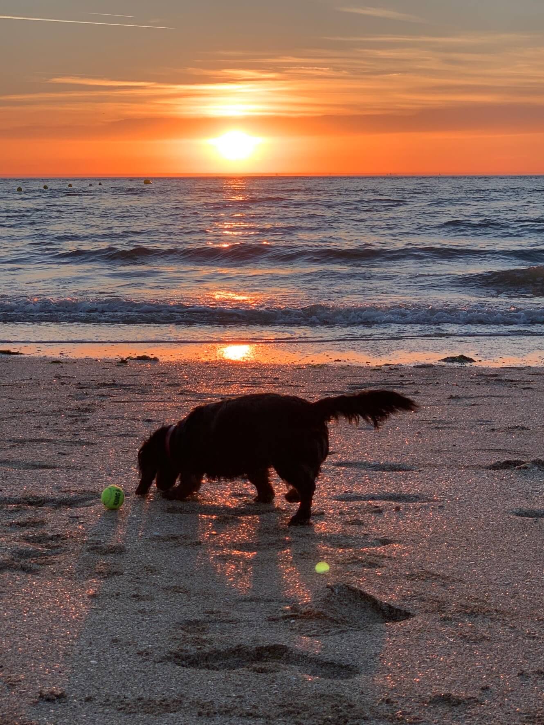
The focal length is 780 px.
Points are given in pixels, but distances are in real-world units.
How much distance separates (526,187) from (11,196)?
44.3m

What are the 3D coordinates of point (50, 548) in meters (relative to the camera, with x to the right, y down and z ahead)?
(-1.09, 0.91, 3.81)

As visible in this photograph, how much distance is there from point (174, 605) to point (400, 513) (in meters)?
1.60

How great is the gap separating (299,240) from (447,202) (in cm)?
2144

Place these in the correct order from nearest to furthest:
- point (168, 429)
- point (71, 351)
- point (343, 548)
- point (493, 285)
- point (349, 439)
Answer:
1. point (343, 548)
2. point (168, 429)
3. point (349, 439)
4. point (71, 351)
5. point (493, 285)

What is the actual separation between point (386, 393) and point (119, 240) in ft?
78.0

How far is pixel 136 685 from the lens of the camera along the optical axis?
2.61m

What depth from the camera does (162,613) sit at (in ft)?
10.4

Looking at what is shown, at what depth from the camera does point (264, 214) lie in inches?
1496

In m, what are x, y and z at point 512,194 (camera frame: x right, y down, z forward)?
(17.43, -12.20, 56.38)

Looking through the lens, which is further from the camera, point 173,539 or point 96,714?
point 173,539

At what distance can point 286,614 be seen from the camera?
10.4ft

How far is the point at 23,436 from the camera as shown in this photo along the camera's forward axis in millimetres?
5918

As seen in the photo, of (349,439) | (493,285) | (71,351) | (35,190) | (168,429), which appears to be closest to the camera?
(168,429)

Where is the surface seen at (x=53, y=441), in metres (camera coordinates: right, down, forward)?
(-1.62, 0.58, 5.78)

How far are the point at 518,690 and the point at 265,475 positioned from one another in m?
2.25

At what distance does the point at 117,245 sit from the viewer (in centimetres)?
2508

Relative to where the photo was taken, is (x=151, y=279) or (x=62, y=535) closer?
(x=62, y=535)

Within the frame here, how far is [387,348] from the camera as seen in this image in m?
10.6

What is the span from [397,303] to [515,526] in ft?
34.1

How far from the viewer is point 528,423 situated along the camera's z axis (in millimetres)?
6477

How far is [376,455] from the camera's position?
5547 mm

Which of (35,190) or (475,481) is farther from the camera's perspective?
(35,190)
